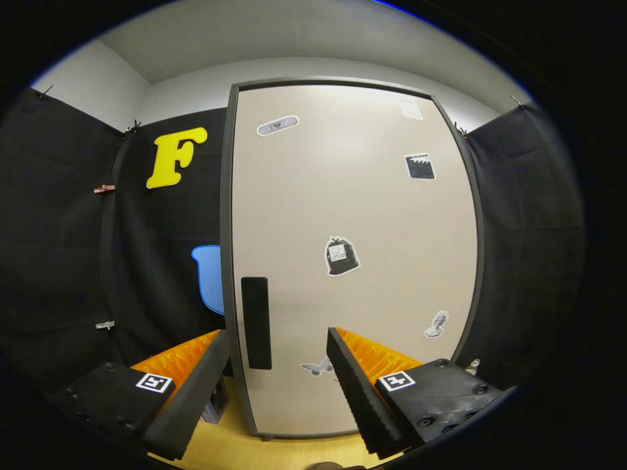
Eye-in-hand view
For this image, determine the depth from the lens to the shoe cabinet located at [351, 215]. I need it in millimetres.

247 millimetres

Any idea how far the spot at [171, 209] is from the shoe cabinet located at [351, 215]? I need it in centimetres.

69.1 centimetres

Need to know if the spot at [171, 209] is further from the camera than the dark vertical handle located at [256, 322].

Yes

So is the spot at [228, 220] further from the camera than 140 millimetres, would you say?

Yes

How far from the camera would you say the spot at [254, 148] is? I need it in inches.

10.0 inches

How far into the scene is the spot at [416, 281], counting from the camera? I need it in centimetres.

24.1 centimetres

